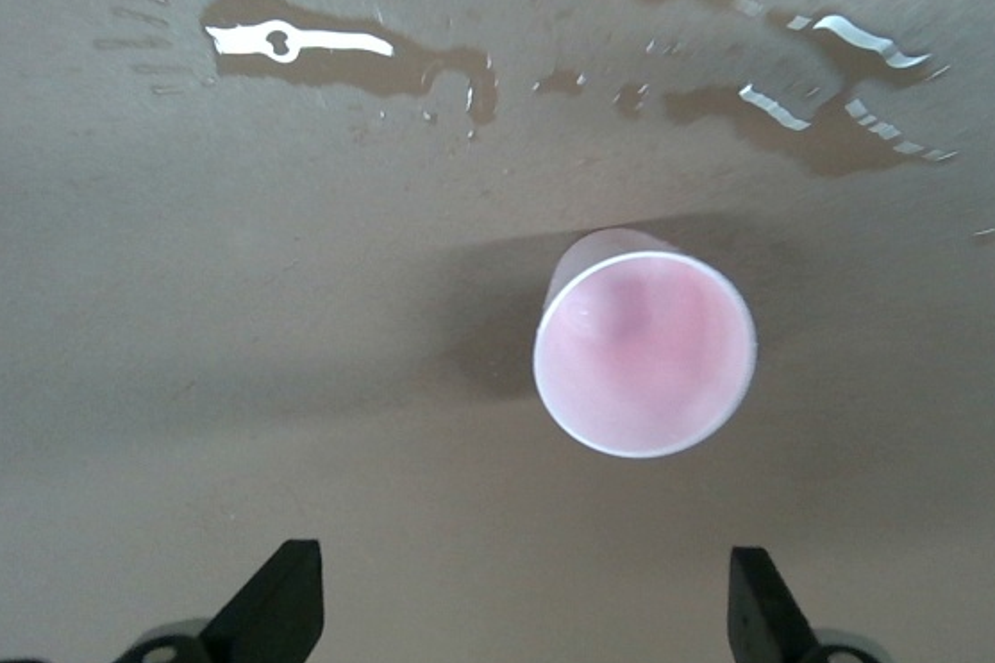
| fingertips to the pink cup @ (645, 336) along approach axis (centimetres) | 16 |
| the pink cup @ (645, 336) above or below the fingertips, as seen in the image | above |
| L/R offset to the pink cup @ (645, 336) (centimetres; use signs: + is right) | +4 |
